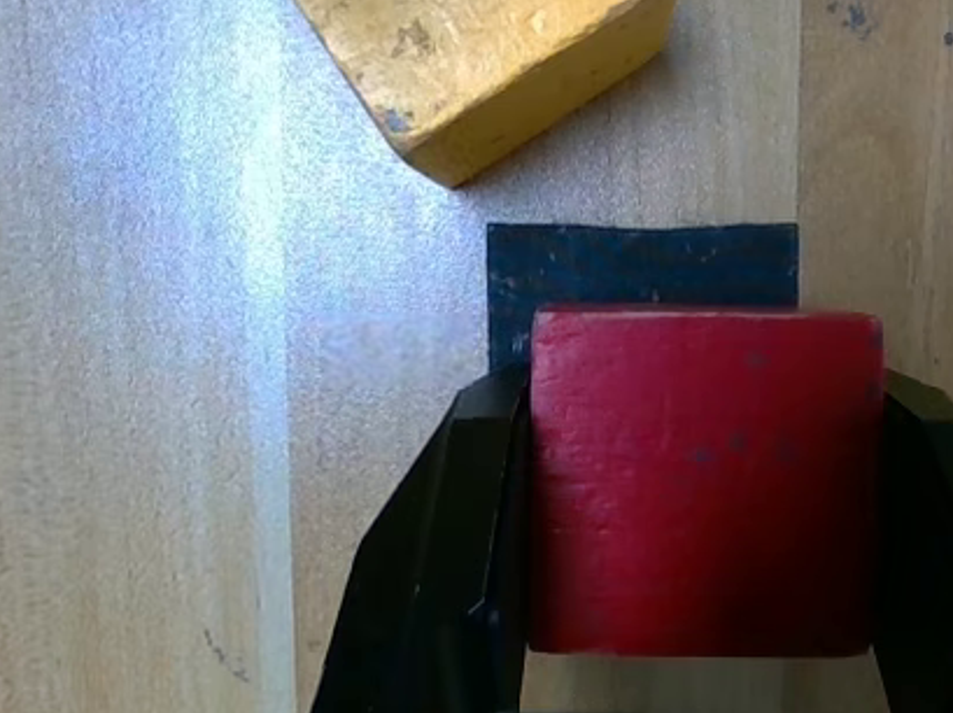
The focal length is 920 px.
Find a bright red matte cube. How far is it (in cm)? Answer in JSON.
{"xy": [702, 481], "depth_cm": 11.0}
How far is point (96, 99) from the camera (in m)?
0.134
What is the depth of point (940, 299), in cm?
14.8
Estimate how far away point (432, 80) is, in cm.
11.0
